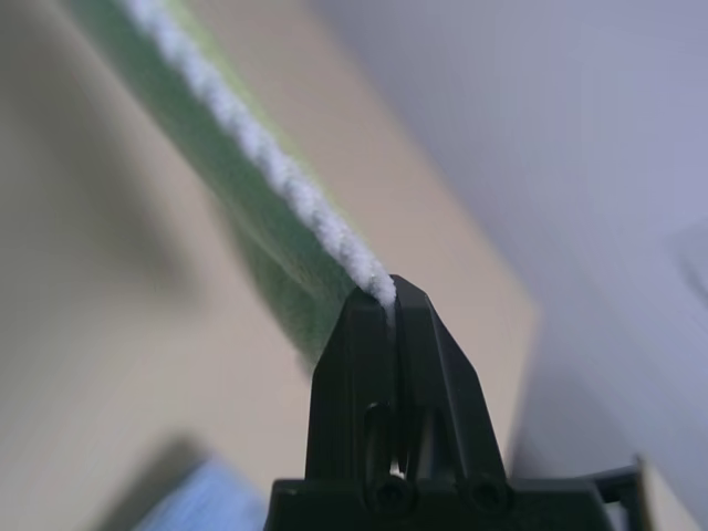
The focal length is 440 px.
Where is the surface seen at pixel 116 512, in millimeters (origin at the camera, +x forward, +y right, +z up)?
(282, -152, -164)

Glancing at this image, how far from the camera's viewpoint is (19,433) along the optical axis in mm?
262

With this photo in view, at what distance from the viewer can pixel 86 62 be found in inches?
15.43

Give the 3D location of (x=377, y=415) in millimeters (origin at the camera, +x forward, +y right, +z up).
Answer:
(82, 6, -29)

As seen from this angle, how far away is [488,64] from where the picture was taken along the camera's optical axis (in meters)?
0.791

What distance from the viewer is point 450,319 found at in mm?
663

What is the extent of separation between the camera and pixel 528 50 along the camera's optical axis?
75.9 cm

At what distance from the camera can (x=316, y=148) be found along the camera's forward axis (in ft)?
1.934

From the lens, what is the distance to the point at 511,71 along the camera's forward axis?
78.3 cm

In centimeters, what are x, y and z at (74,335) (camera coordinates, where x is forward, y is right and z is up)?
(30.0, -19.1, -5.0)

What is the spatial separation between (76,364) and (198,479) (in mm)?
115

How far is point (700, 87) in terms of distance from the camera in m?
0.706

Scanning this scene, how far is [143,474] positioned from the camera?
30.1 cm

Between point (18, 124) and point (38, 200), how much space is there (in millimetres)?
67
